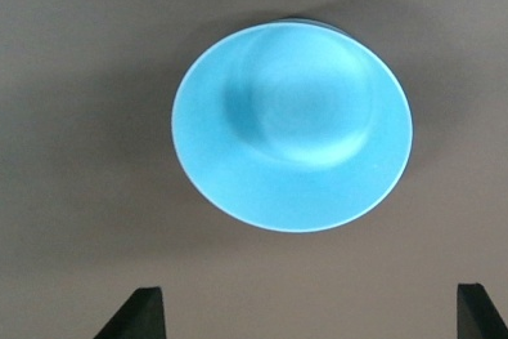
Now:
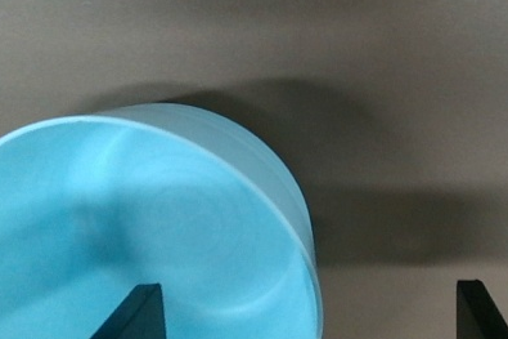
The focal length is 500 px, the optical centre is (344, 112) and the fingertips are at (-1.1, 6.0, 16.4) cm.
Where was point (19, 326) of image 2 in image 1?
[213, 182]
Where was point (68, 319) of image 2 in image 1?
[235, 177]
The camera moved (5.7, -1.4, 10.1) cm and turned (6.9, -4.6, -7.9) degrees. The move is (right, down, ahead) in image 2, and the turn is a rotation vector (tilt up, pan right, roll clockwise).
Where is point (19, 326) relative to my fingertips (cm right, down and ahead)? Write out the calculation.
Same point in image 1: (213, 182)
Lens distortion: small
With the camera's turn undone = (213, 182) rotated by (-6.9, 4.6, 7.9) degrees = (240, 226)
Disparity in x = 240 - 19 = 221 px
Pixels from centre = 240 - 344 = -104 px
Depth = (focal length · move right - pixels from centre · move ahead) / disparity = (500 · 5.7 - (-104) · 10.1) / 221 = (2850 - (-1050.4)) / 221 = 3900.4 / 221 = 17.6 cm
Right of the camera ≈ -11.6 cm
Down from the camera ≈ 7.6 cm
Offset = (right, down, depth) - fingertips = (-11.6, 7.6, 17.6) - (-1.1, 6.0, 16.4) = (-10.5, 1.6, 1.2) cm
Between the fingers? no
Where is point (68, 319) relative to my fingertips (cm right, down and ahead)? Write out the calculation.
Same point in image 1: (235, 177)
Lens distortion: small
With the camera's turn undone = (235, 177) rotated by (-6.9, 4.6, 7.9) degrees = (262, 225)
Disparity in x = 262 - 68 = 194 px
Pixels from centre = 262 - 344 = -82 px
Depth = (focal length · move right - pixels from centre · move ahead) / disparity = (500 · 5.7 - (-82) · 10.1) / 194 = (2850 - (-828.2)) / 194 = 3678.2 / 194 = 19.0 cm
Right of the camera = (x - centre x) · depth / focal length = (68 - 344) · 19.0 / 500 = -10.5 cm
Down from the camera = (y - centre y) · depth / focal length = (319 - 112) · 19.0 / 500 = 7.9 cm
Offset = (right, down, depth) - fingertips = (-10.5, 7.9, 19.0) - (-1.1, 6.0, 16.4) = (-9.4, 1.9, 2.6) cm
Between the fingers? no
